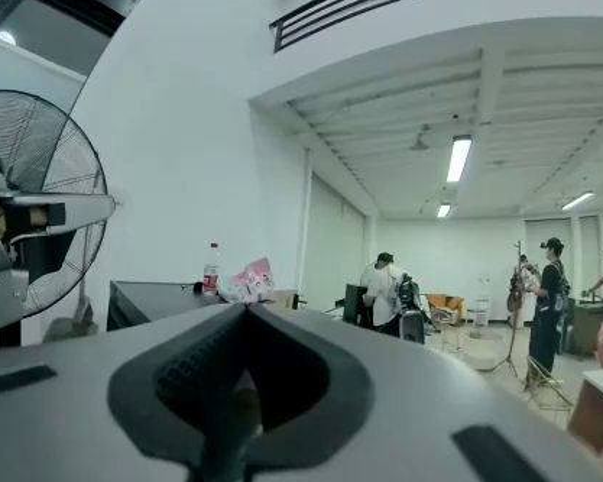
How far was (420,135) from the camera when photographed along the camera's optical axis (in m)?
2.508

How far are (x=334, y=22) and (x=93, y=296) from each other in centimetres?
277.8

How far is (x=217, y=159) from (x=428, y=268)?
19.397 feet

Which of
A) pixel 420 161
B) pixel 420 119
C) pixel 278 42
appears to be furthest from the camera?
pixel 420 161

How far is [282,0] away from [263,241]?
3484 mm

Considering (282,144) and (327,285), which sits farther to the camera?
(327,285)

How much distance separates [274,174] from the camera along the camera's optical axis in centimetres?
206.7

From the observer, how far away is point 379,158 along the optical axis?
3.273 meters

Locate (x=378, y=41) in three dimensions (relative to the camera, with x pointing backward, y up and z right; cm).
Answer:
(-109.1, 127.9, 59.5)

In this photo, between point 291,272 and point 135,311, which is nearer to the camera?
point 135,311

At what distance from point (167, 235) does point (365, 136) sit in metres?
2.643

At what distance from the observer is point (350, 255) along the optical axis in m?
5.072

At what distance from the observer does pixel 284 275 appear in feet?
7.673

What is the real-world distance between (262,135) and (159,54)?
1.135 meters

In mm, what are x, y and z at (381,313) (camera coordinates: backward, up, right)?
(-2757, -910, 1002)

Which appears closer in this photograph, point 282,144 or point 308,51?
point 308,51

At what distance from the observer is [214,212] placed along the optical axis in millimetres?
1450

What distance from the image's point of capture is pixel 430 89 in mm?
1690

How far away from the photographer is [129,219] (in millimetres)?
924

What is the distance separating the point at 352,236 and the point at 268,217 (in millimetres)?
3440

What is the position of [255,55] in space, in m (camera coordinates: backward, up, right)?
(-1.671, 1.856, -0.387)

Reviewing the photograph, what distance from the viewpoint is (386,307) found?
2734 mm

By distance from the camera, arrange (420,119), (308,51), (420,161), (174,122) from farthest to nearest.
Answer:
(420,161), (420,119), (308,51), (174,122)
